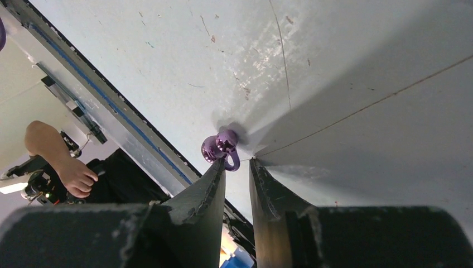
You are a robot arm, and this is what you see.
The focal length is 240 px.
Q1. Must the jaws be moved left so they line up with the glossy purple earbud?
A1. yes

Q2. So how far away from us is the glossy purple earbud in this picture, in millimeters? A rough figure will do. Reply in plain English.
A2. Estimated at 145 millimeters.

